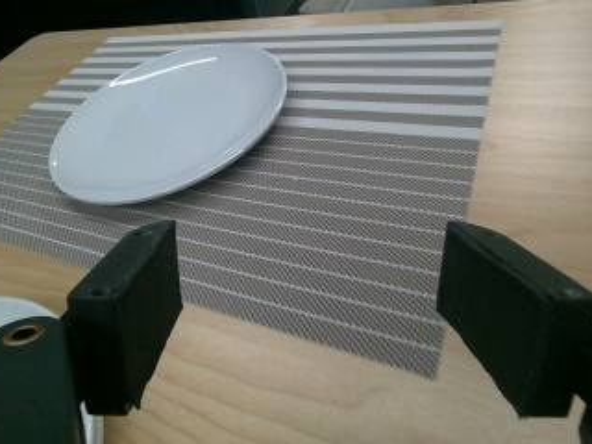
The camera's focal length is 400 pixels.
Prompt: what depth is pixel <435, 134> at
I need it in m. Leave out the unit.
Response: 0.263

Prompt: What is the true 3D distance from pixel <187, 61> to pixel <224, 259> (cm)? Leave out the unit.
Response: 23.8

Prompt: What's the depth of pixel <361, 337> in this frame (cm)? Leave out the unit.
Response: 18.8

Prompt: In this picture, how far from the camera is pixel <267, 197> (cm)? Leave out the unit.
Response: 25.9

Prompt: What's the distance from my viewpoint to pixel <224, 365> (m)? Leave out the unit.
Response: 0.193

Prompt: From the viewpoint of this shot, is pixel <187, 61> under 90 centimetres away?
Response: yes

